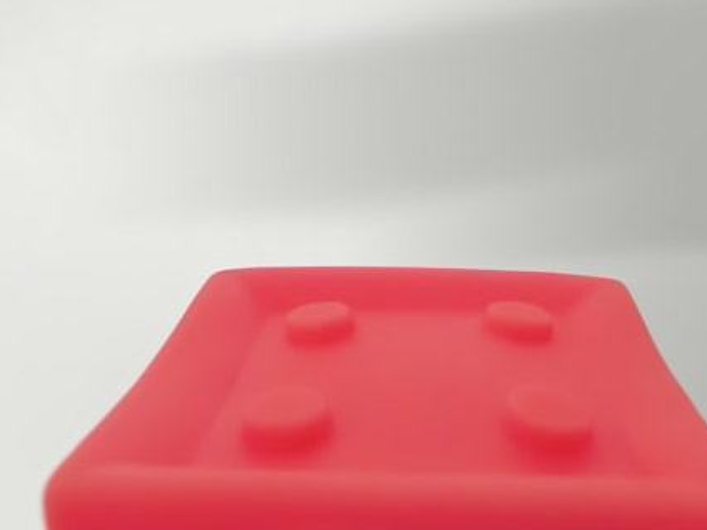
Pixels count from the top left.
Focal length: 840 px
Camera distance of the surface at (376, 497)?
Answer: Approximately 6.6 cm.
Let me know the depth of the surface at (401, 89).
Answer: The surface at (401, 89) sits about 22.6 cm away.
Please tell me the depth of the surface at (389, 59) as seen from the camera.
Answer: Maybe 22.5 cm.
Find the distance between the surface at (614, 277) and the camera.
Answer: Roughly 23.7 cm.
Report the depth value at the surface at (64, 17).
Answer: Approximately 22.9 cm.
